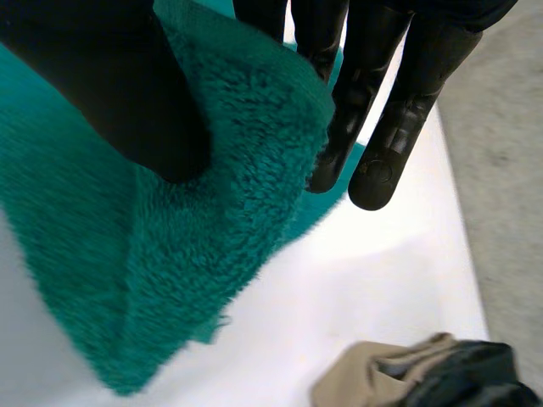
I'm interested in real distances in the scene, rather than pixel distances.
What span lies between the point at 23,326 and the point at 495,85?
0.661 meters

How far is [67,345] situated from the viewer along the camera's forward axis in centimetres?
14.7

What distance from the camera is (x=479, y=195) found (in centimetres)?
54.9

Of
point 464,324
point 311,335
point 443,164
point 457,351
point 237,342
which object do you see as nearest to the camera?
point 237,342

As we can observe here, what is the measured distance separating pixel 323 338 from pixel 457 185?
44.4cm

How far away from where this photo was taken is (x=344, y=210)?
1.036ft

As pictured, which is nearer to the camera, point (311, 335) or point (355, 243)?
point (311, 335)

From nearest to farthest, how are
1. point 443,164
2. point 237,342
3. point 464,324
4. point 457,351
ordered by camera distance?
point 237,342 < point 457,351 < point 464,324 < point 443,164

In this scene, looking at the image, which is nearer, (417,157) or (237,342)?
(237,342)

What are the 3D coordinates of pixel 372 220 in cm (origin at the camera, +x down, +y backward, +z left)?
(2.1, -34.8, -10.9)

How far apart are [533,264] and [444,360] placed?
0.316 m

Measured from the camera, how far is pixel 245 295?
0.219 meters

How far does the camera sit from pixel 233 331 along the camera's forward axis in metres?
0.207

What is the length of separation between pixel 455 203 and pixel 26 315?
0.588 metres

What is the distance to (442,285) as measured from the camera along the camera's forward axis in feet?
1.446

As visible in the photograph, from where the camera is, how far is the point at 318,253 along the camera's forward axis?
0.278 meters

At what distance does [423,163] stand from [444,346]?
26.1cm

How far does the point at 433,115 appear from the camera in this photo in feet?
1.892

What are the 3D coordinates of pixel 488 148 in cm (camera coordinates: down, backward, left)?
(-8.5, -54.2, -35.9)

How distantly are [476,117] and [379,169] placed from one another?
0.554 m

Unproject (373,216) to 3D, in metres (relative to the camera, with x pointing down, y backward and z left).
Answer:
(0.017, -0.351, -0.110)

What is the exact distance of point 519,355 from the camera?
506 millimetres
